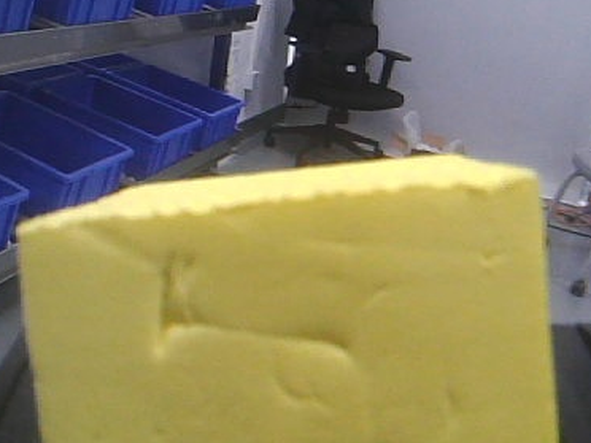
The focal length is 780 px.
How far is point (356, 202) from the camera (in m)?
0.075
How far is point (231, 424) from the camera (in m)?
0.077
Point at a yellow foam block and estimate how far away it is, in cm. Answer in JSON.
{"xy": [296, 367], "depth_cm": 7.7}
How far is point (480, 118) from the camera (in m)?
4.211
